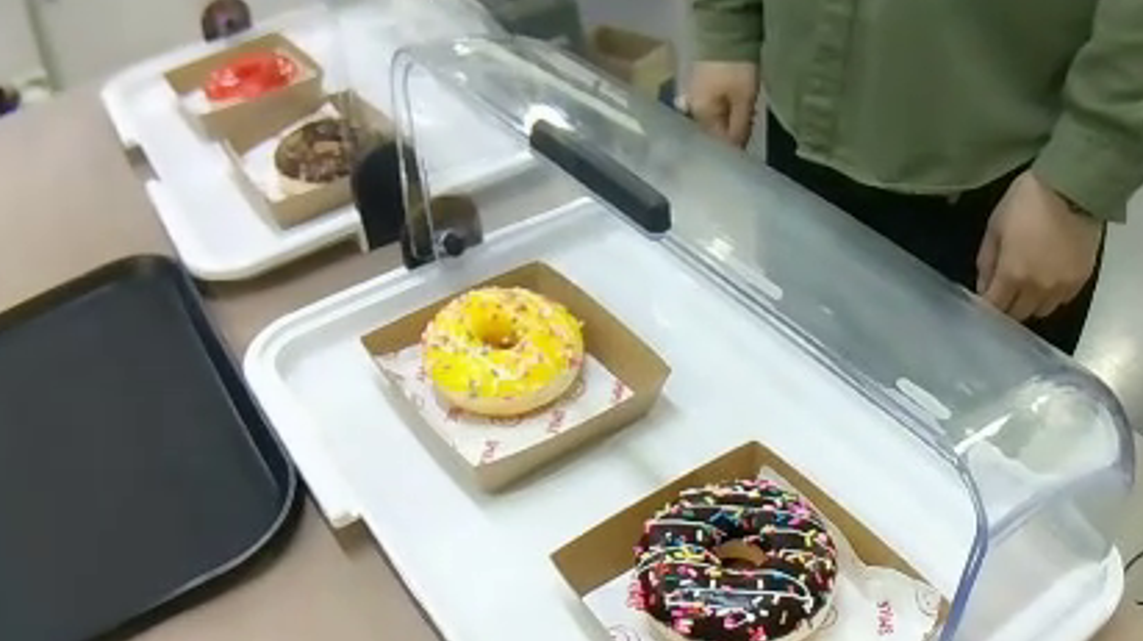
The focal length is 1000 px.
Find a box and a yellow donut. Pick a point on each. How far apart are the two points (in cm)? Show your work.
Box: pixel (509, 448), depth ≈ 54.3 cm
Yellow donut: pixel (500, 351), depth ≈ 57.5 cm
Gap in the image plane ≈ 5.5 cm
Depth gap = 57.5 - 54.3 = 3.2 cm
Straight-line distance = √(gap in the image plane² + depth gap²) = √(5.5² + 3.2²) = 6.4 cm
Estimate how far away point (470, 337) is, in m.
0.575
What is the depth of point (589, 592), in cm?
45.4
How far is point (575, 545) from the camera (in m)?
0.467
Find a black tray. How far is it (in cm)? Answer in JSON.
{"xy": [81, 462], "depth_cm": 54.7}
